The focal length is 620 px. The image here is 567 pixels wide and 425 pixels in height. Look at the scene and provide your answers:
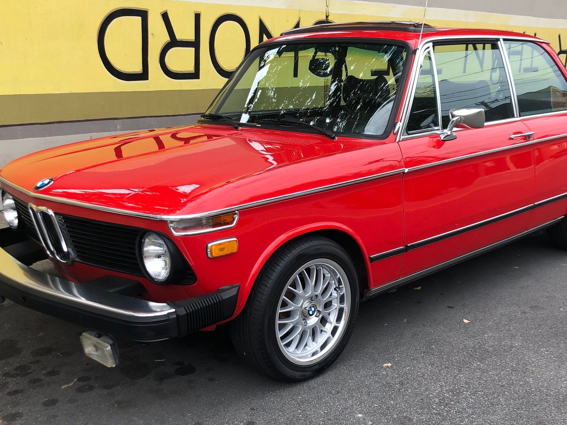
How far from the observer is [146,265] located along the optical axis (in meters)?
2.79

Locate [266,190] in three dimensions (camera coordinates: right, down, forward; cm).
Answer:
(-8, -10, 287)

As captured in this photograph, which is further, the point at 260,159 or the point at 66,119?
the point at 66,119

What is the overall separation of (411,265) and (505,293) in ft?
3.77

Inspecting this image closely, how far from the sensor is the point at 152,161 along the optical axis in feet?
10.6

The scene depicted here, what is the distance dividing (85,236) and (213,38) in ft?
18.2

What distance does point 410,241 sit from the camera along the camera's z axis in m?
3.61

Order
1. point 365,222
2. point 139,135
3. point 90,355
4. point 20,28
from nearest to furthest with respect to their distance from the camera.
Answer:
point 90,355
point 365,222
point 139,135
point 20,28

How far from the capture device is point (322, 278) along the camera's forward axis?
3269 mm

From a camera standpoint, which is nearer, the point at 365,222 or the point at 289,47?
the point at 365,222

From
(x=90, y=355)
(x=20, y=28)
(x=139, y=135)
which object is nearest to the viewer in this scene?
(x=90, y=355)

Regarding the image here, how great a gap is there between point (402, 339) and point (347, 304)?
59 cm

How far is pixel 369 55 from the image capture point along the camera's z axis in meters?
3.86

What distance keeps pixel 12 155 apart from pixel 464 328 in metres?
5.16

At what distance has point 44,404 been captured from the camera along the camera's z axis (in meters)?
3.10

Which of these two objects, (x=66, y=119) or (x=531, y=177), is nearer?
(x=531, y=177)

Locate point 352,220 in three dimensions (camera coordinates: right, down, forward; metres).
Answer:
(0.36, 0.04, 3.28)

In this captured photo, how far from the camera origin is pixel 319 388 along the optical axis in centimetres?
323

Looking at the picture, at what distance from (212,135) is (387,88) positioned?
110cm

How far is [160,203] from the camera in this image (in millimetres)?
2685

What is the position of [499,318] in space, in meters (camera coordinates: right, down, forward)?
(1.42, 0.70, 4.03)

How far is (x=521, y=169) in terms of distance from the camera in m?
4.27

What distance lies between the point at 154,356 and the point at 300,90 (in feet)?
6.14
